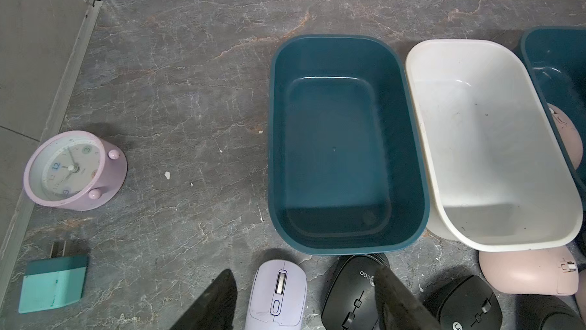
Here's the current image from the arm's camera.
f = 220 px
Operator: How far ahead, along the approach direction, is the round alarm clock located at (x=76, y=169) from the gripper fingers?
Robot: 6.3 in
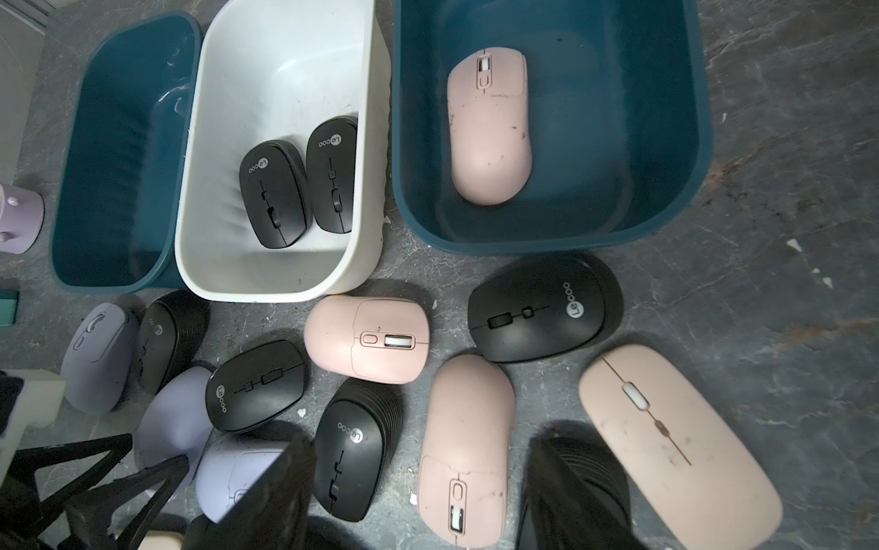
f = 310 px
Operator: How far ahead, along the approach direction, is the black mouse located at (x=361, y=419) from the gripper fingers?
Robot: 3.5 in
